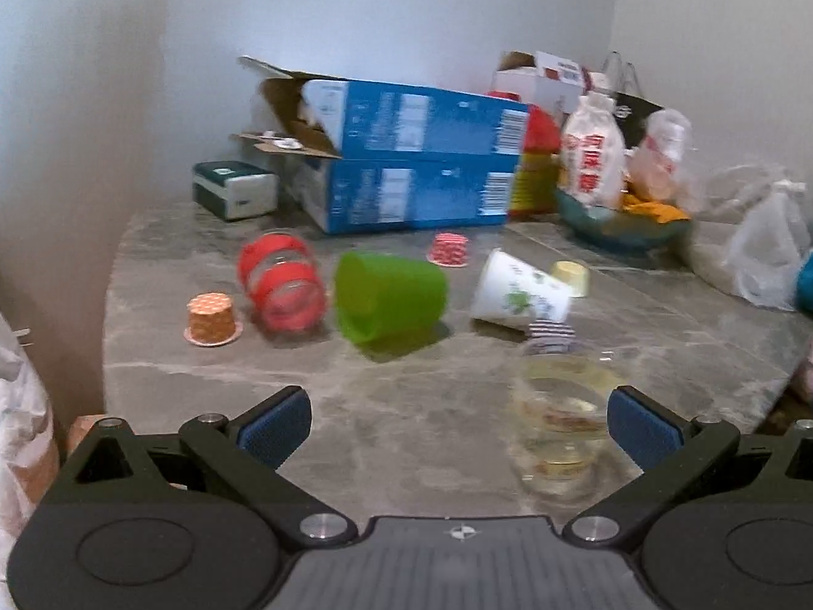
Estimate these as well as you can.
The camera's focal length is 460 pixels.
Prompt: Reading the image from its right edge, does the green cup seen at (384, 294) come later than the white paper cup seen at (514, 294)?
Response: Yes.

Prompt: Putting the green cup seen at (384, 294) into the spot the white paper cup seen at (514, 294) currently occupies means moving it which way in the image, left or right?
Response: Right.

